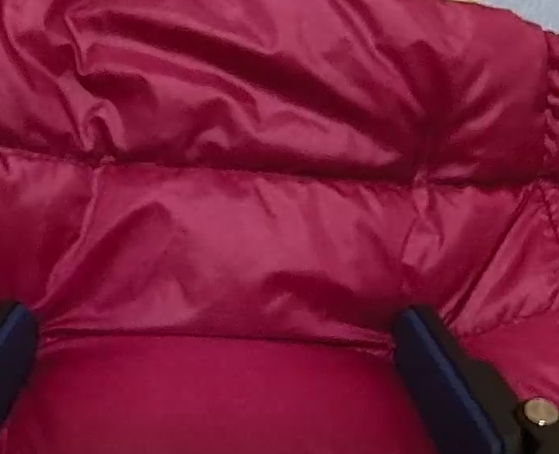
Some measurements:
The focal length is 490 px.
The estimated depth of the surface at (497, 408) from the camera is seven centimetres.
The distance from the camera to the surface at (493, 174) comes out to thirteen centimetres.
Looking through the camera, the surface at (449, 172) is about thirteen centimetres away.
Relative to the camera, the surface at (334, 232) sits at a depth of eleven centimetres.
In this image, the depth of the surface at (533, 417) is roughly seven centimetres.
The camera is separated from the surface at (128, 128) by eleven centimetres.
